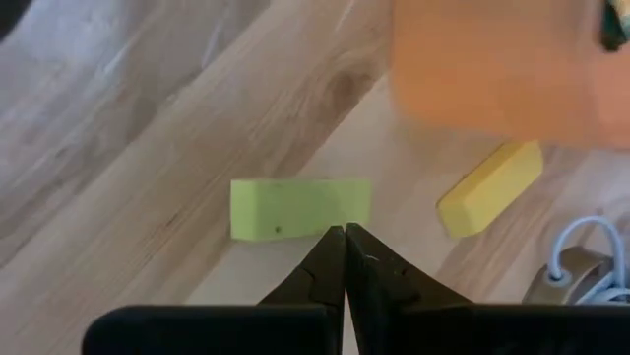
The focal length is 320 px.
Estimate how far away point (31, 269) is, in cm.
8.2
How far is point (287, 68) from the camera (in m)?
0.103
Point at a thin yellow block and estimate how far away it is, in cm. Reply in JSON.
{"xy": [493, 185], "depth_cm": 14.5}
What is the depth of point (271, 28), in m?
0.099
